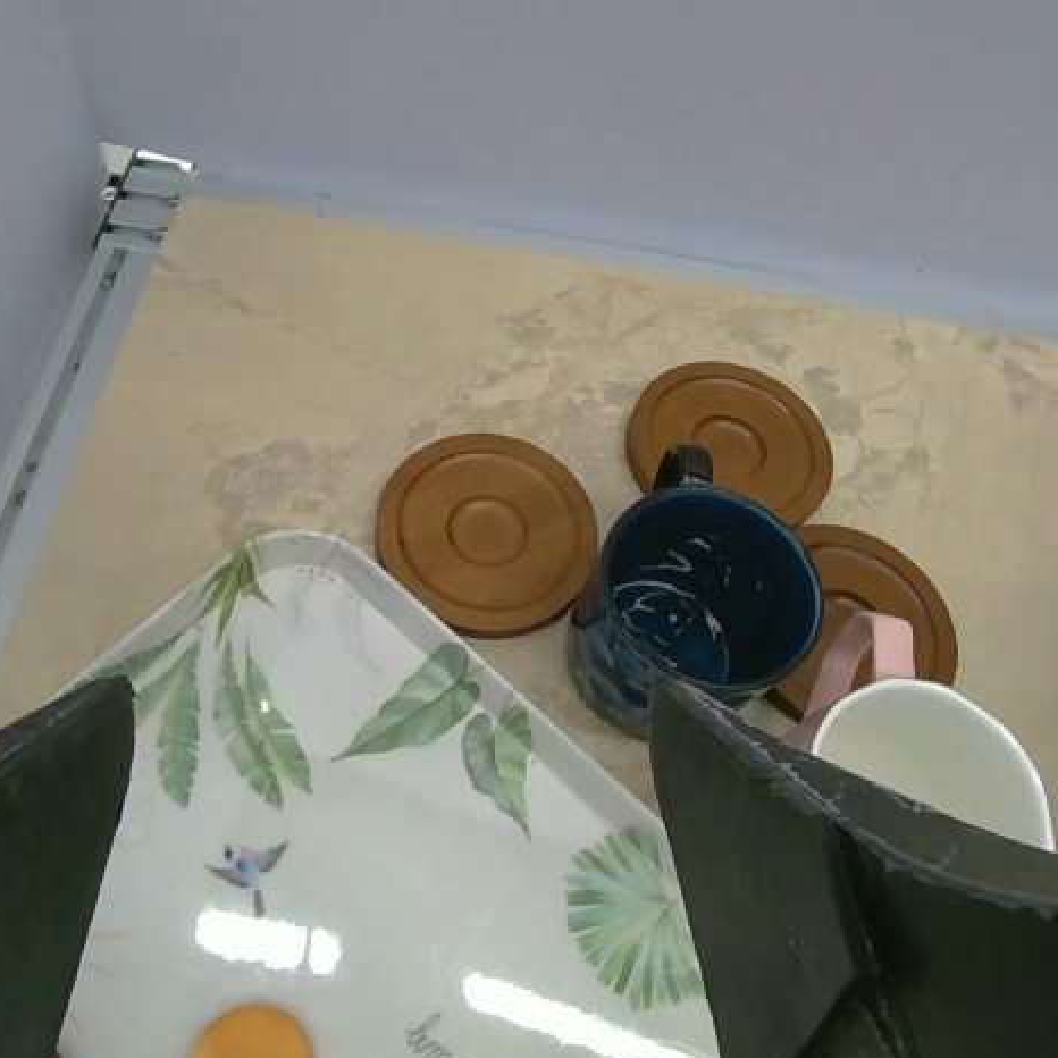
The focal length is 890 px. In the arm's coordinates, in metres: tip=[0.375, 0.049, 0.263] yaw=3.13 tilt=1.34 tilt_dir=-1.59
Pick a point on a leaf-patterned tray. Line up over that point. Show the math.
Leaf-patterned tray: pixel (364, 845)
Going straight down, the gripper lands at: (372, 897)
Offset right in the picture ≈ -0.004 m
Offset up in the picture ≈ 0.020 m
Picture right, in the arm's axes = (cos(yaw), sin(yaw)) = (cos(3.13), sin(3.13)) = (-1.000, 0.012)
Picture up, in the arm's axes = (-sin(yaw), cos(yaw)) = (-0.012, -1.000)
Move = offset right × picture right + offset up × picture up = -0.004 × (-1.000, 0.012) + 0.020 × (-0.012, -1.000) = (0.004, -0.020) m
New position = tip + move = (0.375, 0.049) + (0.004, -0.020) = (0.379, 0.029) m
Distance to move = √(0.004² + (-0.020)²) = 0.02040 m
Lined up before the move (within 0.02 m)? 0.02040 ≥ 0.02, so no
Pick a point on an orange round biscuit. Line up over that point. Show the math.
Orange round biscuit: pixel (253, 1045)
Going straight down, the gripper lands at: (372, 897)
Offset right in the picture ≈ -0.042 m
Offset up in the picture ≈ -0.053 m
Picture right, in the arm's axes = (cos(yaw), sin(yaw)) = (cos(3.13), sin(3.13)) = (-1.000, 0.012)
Picture up, in the arm's axes = (-sin(yaw), cos(yaw)) = (-0.012, -1.000)
Move = offset right × picture right + offset up × picture up = -0.042 × (-1.000, 0.012) + (-0.053) × (-0.012, -1.000) = (0.043, 0.052) m
New position = tip + move = (0.375, 0.049) + (0.043, 0.052) = (0.418, 0.101) m
Distance to move = √(0.043² + 0.052²) = 0.067 m
Lined up before the move (within 0.02 m)? 0.067 ≥ 0.02, so no
